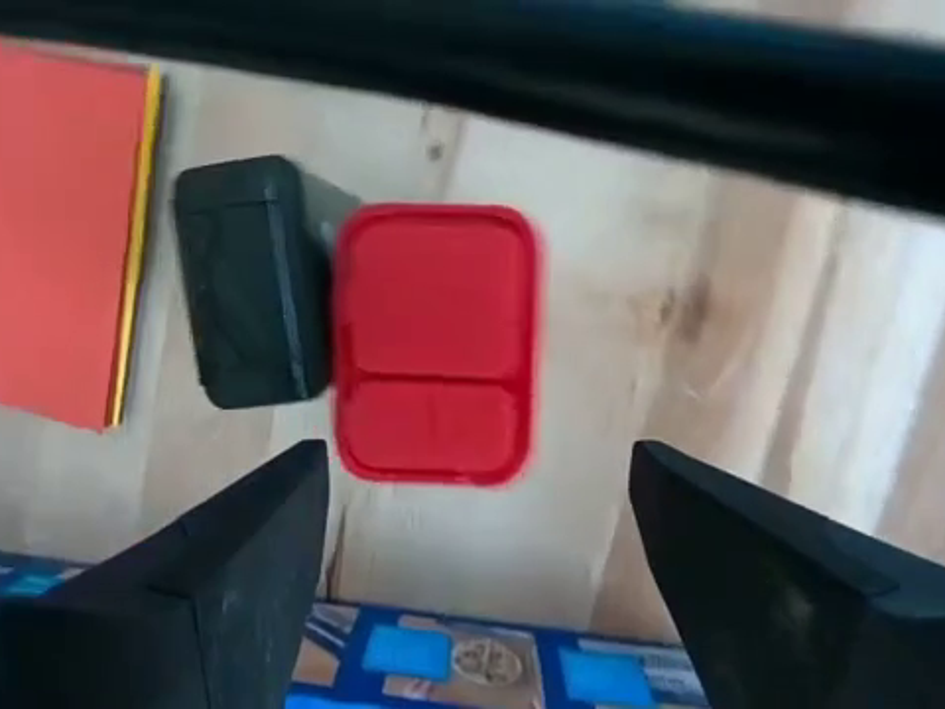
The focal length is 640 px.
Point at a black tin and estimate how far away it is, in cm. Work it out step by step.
Pixel: (251, 280)
Endpoints: (259, 158), (286, 403)
Size in the image = √((286 - 259)² + (403 - 158)²) = 246 px
Actual size ≈ 5.6 cm
Distance from the camera = focal length · actual size / size in the image = 640 · 5.6 / 246 = 14.6 cm
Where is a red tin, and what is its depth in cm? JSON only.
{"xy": [432, 343], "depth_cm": 14.3}
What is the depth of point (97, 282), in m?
0.23
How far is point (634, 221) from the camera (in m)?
0.22
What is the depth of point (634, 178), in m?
0.21
